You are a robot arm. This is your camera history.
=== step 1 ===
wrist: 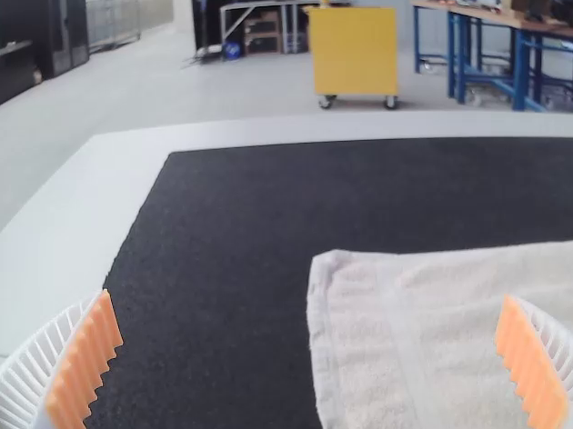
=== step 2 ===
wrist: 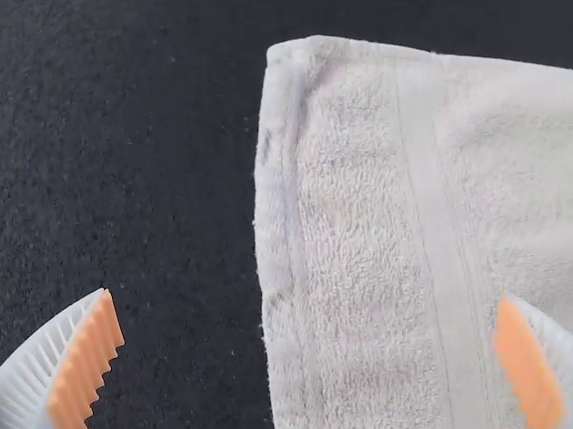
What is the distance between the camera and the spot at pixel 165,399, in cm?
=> 17.6 centimetres.
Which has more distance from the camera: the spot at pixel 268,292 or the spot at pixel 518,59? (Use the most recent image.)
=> The spot at pixel 518,59.
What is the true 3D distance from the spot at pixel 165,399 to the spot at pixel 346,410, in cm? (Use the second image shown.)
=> 6.9 centimetres.
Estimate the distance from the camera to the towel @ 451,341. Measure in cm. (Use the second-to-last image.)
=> 39.2 centimetres.
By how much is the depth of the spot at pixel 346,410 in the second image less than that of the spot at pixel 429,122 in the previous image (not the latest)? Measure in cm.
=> 80.1 centimetres.
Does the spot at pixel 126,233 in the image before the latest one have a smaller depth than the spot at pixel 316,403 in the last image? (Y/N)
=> N.
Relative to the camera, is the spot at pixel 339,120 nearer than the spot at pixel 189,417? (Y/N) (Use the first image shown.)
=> N.
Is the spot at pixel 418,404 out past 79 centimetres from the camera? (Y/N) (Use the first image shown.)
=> N.
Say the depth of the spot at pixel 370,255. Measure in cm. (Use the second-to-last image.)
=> 52.4 centimetres.
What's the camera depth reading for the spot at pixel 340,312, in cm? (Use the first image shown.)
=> 44.2 centimetres.
